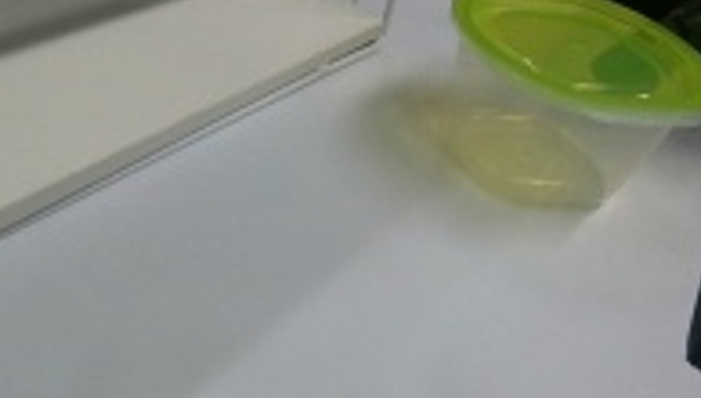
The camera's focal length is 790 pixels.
The depth of pixel (66, 9) is 13.7 inches.
From pixel (648, 193) to pixel (102, 392) it is 10.2 inches.
Straight-line distance, pixel (16, 381) to pixel (66, 9): 8.0 inches.
Measured from the camera, pixel (648, 193) is 14.5 inches away.
Seen from the camera, of pixel (601, 74) and pixel (334, 236) the further one is pixel (601, 74).
The depth at pixel (16, 381) is 8.2 inches.
